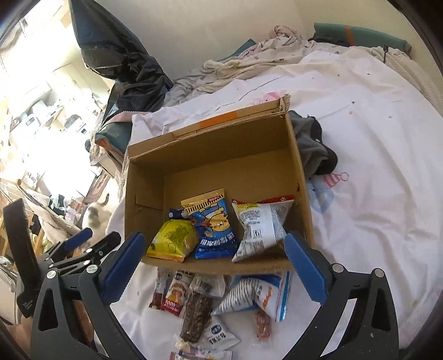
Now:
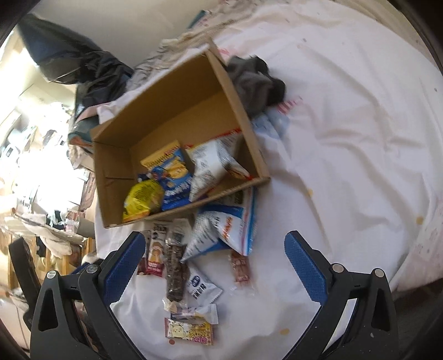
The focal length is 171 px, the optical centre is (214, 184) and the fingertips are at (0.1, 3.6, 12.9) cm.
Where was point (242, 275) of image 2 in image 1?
[264, 332]
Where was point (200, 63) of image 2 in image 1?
[273, 121]
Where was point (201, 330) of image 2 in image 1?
out of view
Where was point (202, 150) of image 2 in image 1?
[255, 215]
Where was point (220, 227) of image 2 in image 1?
[262, 296]
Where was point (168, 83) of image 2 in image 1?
[232, 129]
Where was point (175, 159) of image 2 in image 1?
[218, 210]
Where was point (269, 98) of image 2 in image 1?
[319, 168]
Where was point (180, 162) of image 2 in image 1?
[223, 214]
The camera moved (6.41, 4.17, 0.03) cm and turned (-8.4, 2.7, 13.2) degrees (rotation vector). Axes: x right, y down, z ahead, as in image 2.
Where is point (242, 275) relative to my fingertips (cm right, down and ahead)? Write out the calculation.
Match in image 1: (264, 332)
Lens distortion: too large to triangulate
Depth by eye ≈ 18.9 cm
Right of the camera ≈ 3.5 cm
Down from the camera ≈ 11.4 cm
From the fingertips = (right, down, depth) - fingertips = (3.5, 11.4, 18.9) - (0.1, 3.6, 12.9) = (3.4, 7.8, 6.0) cm
Between the fingers? no
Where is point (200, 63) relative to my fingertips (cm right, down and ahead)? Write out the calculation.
Match in image 1: (273, 121)
Lens distortion: too large to triangulate
Depth by eye ≈ 19.2 cm
Right of the camera ≈ -2.0 cm
Down from the camera ≈ -16.6 cm
From the fingertips = (right, down, depth) - fingertips = (-2.0, -16.6, 19.2) - (0.1, 3.6, 12.9) = (-2.1, -20.2, 6.3) cm
Between the fingers? no
